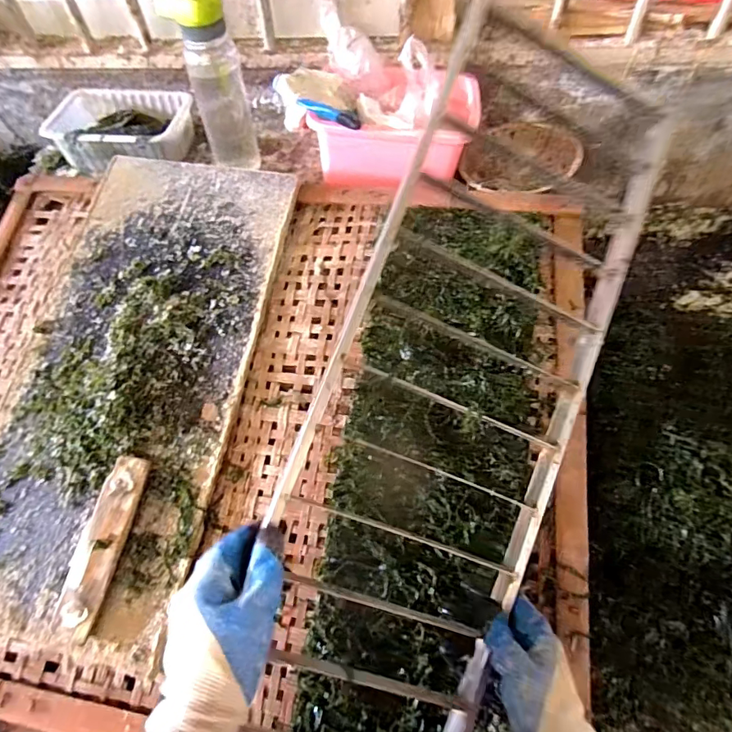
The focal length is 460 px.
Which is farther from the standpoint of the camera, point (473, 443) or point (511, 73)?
point (511, 73)

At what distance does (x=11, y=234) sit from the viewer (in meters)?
0.81

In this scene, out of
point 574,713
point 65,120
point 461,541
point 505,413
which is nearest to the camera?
point 574,713

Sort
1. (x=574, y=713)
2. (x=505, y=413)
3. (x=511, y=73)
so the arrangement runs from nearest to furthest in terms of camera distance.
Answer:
(x=574, y=713) < (x=505, y=413) < (x=511, y=73)

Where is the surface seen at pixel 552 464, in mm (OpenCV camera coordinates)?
(179, 96, 458)

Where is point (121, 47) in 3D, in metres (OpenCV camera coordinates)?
(-0.471, -0.612, 0.870)

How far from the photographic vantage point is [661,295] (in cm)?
90.7

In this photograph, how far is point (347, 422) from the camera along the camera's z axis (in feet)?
1.97

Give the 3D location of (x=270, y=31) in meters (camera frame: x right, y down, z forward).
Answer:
(-0.173, -0.599, 0.827)

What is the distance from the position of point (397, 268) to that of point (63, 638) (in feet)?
2.06

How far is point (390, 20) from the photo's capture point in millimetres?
849

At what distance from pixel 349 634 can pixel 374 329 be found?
37.5 cm

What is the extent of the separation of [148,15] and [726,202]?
1.20m

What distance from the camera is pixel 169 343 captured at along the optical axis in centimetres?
66.4

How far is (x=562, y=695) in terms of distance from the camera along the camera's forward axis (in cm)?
37.5

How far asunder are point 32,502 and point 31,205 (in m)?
0.56

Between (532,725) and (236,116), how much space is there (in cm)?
92.3

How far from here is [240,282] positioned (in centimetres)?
69.5

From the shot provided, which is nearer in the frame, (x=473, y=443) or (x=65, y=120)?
(x=473, y=443)

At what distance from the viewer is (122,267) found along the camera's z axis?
0.72m

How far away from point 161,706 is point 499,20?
1003mm

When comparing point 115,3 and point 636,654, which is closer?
point 636,654

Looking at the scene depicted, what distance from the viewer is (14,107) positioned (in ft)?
3.30
